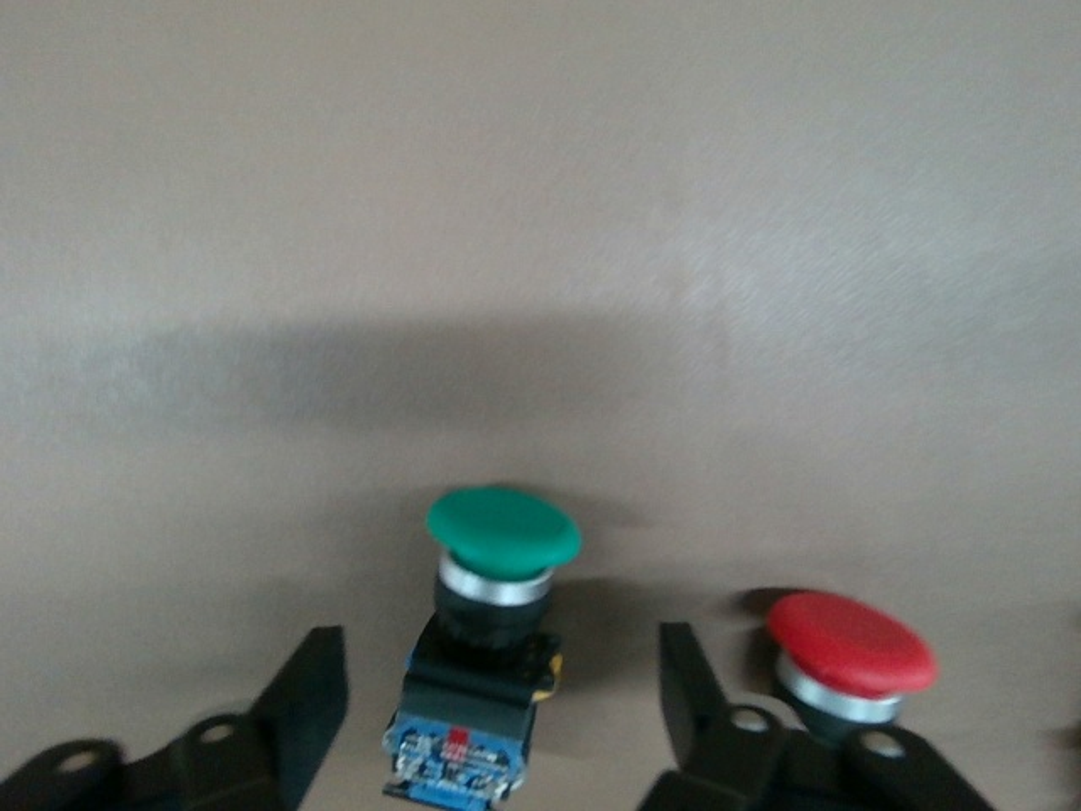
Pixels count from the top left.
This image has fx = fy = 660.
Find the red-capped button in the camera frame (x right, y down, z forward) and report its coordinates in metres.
(0.073, 0.057, 0.156)

